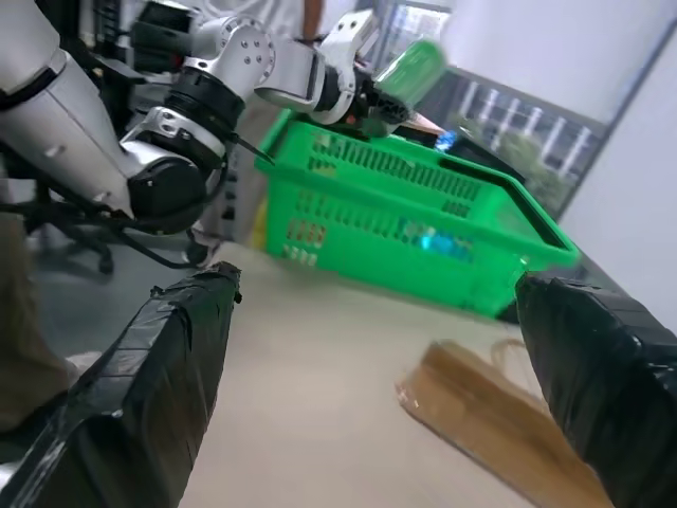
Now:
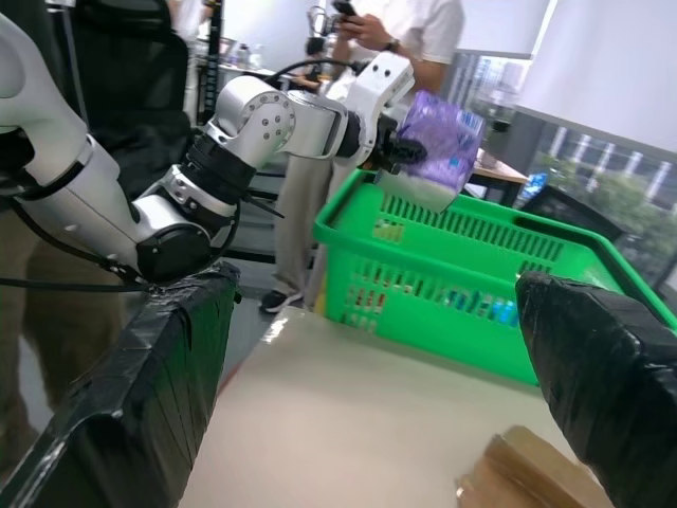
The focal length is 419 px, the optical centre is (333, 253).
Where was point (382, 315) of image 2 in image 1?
[322, 249]
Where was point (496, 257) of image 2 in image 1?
[422, 196]
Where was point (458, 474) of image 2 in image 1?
[398, 381]
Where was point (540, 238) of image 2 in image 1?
[460, 179]
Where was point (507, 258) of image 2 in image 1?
[432, 197]
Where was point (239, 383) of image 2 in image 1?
hidden
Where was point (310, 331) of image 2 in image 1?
[252, 266]
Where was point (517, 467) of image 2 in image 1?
[449, 369]
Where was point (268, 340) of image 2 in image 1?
hidden
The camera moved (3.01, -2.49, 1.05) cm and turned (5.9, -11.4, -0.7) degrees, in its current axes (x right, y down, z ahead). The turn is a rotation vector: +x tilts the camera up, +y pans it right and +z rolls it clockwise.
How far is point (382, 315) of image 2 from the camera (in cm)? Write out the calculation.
Match in image 1: (322, 249)
Lens distortion: small
With the camera's turn undone = (322, 249) rotated by (-5.9, 11.4, 0.7) degrees = (406, 293)
Shift in x = 406 - 382 = 24 px
Pixels from centre = 406 - 333 = 73 px
Depth = (focal length × move right - pixels from centre × move ahead) / shift = (419 × 3.01 - 73 × 1.05) / 24 = (1261.19 - 76.65) / 24 = 1184.54 / 24 = 49.4 cm
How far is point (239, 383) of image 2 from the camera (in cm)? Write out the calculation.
Match in image 1: hidden, so can't triangulate
Depth by eye ≈ 38.4 cm
